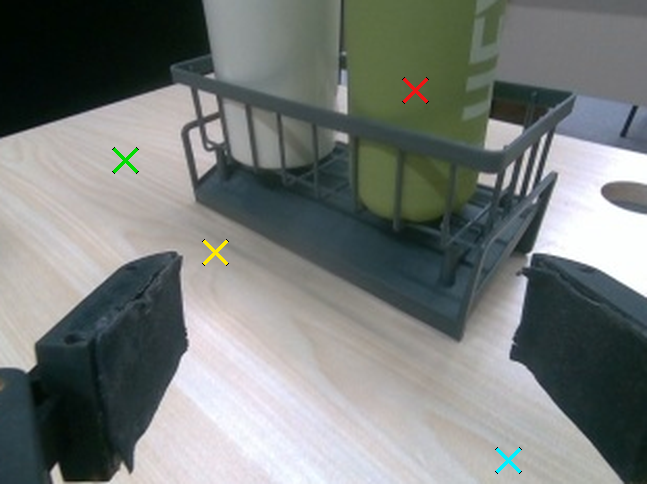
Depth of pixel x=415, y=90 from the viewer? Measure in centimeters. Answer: 19.5
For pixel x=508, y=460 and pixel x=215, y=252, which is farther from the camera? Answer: pixel x=215, y=252
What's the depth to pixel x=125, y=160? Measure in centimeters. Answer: 42.5
